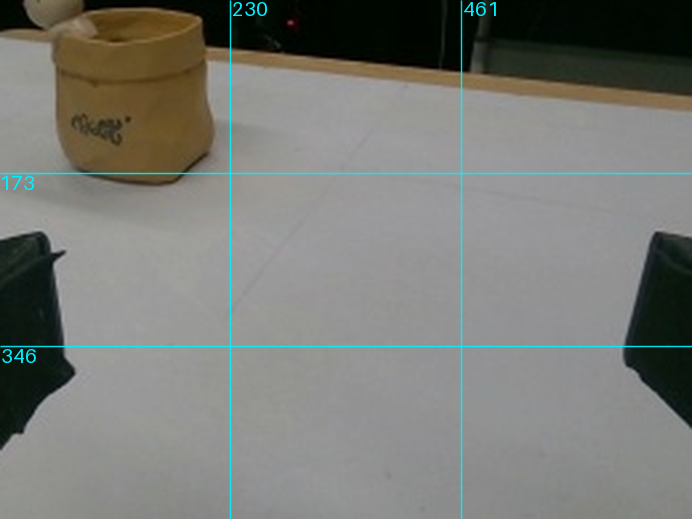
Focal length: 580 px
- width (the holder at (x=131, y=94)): 77 millimetres.
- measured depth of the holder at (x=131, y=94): 283 millimetres.
